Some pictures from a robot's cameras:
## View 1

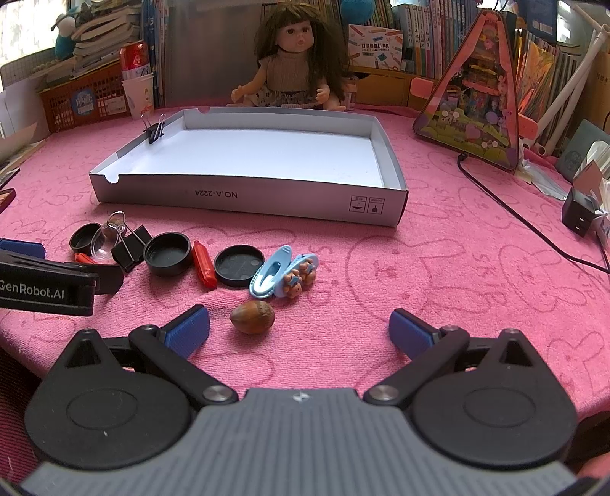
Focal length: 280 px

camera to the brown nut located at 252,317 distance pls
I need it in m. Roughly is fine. 0.14 m
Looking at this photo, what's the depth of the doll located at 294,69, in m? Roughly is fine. 0.46 m
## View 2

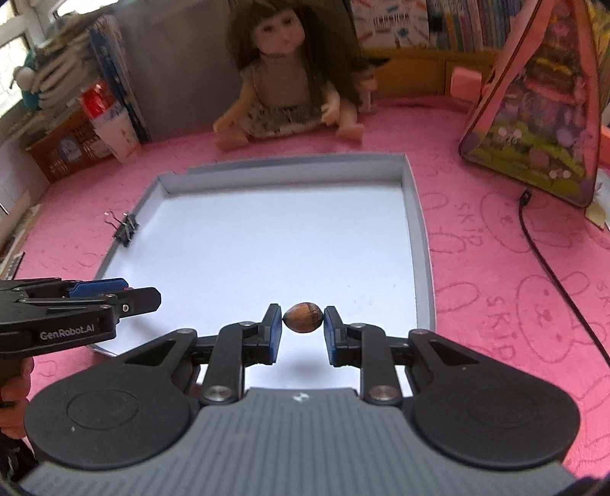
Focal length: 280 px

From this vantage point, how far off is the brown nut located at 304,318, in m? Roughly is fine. 0.14 m
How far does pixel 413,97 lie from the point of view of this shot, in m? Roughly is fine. 0.39 m
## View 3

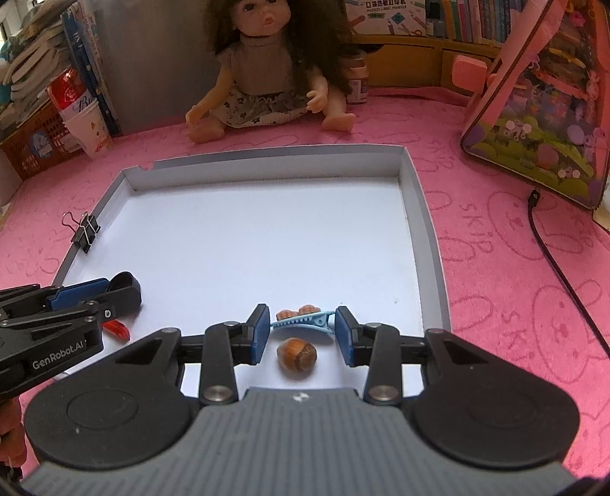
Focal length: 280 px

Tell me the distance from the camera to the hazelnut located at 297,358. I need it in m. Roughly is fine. 0.15 m
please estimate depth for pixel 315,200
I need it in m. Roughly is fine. 0.24 m
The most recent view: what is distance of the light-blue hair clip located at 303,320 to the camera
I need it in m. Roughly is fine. 0.17 m
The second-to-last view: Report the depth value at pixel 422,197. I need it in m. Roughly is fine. 0.27 m
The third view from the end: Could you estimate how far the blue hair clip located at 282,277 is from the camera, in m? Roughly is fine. 0.16 m
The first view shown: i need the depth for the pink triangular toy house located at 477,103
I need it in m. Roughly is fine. 0.34 m
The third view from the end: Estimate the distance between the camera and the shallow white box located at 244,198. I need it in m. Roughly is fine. 0.22 m
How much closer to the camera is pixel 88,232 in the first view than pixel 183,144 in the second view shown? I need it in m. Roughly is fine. 0.25 m
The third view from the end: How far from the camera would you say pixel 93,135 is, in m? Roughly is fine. 0.46 m
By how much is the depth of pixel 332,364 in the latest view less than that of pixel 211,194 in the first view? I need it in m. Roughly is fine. 0.07 m
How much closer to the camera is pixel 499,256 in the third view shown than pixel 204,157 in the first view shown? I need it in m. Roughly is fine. 0.14 m
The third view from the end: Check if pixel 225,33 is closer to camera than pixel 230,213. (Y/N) N
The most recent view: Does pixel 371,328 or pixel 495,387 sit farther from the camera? Pixel 371,328
